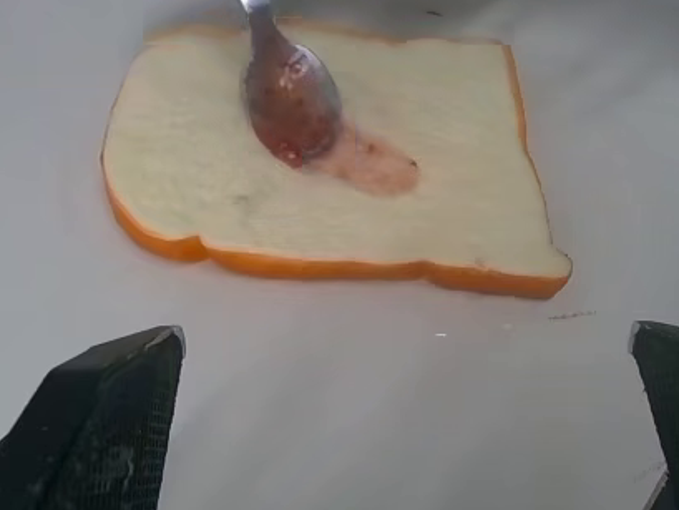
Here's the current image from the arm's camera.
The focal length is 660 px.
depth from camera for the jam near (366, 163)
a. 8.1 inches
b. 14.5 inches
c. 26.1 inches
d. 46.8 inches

a. 8.1 inches

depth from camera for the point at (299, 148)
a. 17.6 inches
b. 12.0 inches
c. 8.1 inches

c. 8.1 inches

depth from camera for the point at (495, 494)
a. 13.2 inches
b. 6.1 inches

b. 6.1 inches

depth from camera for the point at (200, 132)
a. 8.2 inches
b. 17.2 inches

a. 8.2 inches

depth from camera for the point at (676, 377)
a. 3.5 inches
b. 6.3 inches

a. 3.5 inches

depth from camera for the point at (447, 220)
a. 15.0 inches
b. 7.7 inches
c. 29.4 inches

b. 7.7 inches

